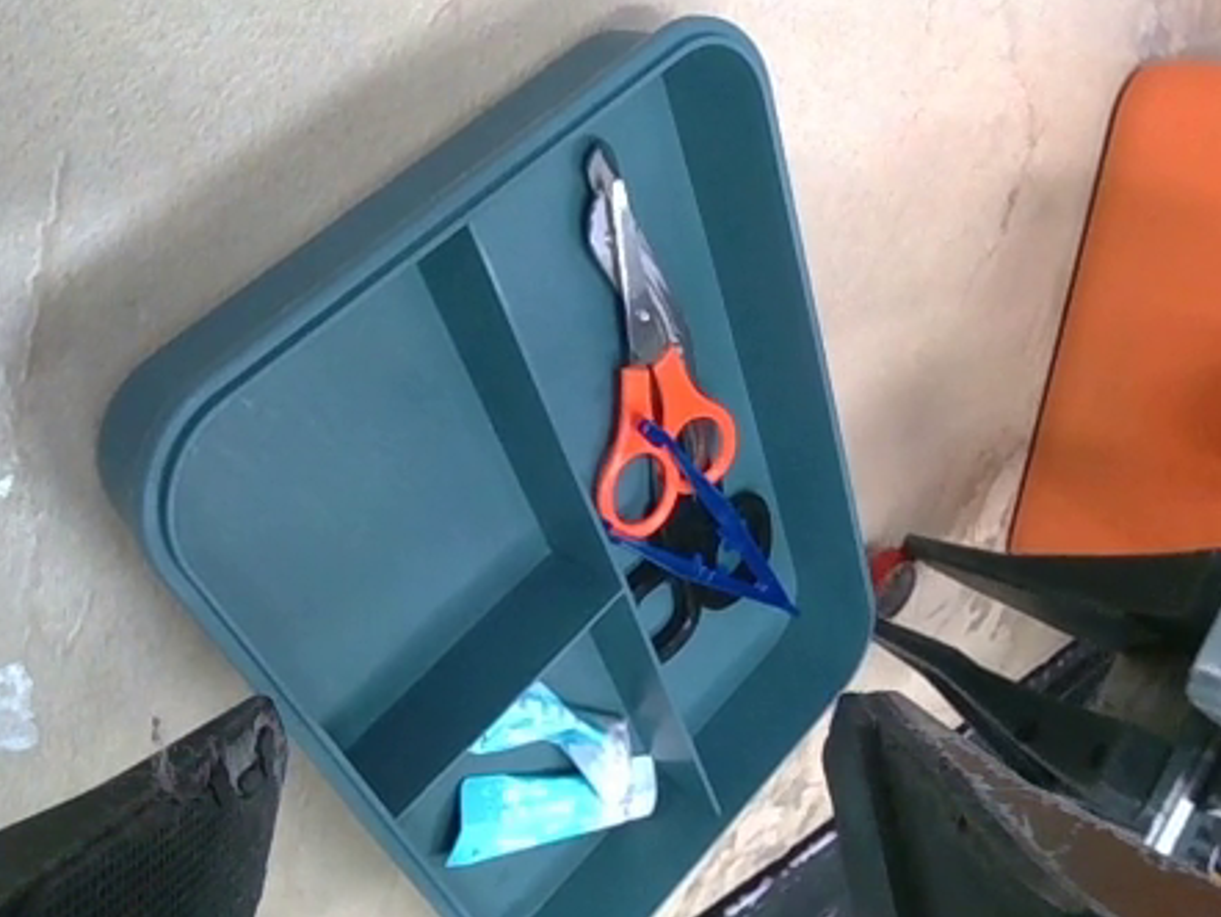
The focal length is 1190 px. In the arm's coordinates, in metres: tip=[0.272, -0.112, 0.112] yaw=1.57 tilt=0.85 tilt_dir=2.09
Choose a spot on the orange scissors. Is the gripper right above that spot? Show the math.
Orange scissors: at (661, 399)
Going straight down, the gripper lands at: (193, 481)
Error right in the picture: about 0.116 m
Error up in the picture: about -0.012 m (measured parallel to the ground, though from here the point appears above the landing spot)
Picture right, in the arm's axes = (cos(yaw), sin(yaw)) = (cos(1.57), sin(1.57)) = (0.001, 1.000)
Picture up, in the arm's axes = (-sin(yaw), cos(yaw)) = (-1.000, 0.001)
Move = error right * picture right + error up * picture up = 0.116 * (0.001, 1.000) + (-0.012) * (-1.000, 0.001) = (0.012, 0.116) m
Goal = tip + move = (0.272, -0.112) + (0.012, 0.116) = (0.284, 0.004) m
Length of the move = sqrt(0.012^2 + 0.116^2) = 0.117 m
Lined up (within 0.02 m)? 0.117 >= 0.02, so no
